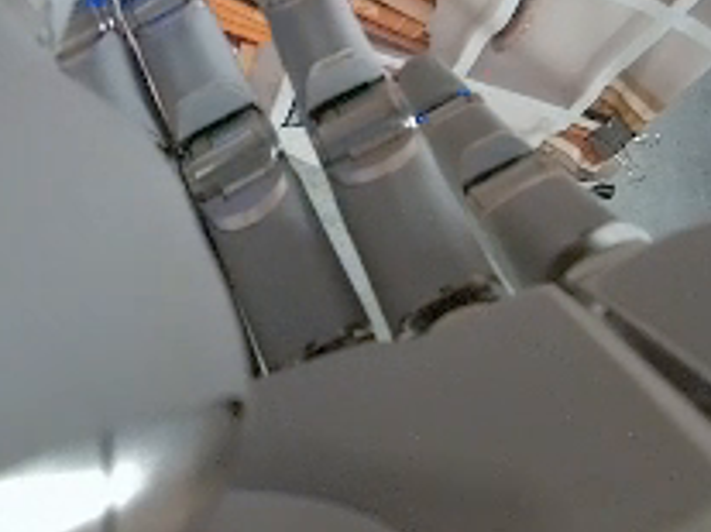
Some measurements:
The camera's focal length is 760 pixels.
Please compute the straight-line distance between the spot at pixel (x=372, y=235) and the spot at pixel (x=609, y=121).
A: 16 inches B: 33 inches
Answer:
B
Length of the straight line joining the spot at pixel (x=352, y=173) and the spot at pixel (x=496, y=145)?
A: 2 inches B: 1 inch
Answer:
B
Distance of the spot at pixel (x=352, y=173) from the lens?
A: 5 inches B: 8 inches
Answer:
A
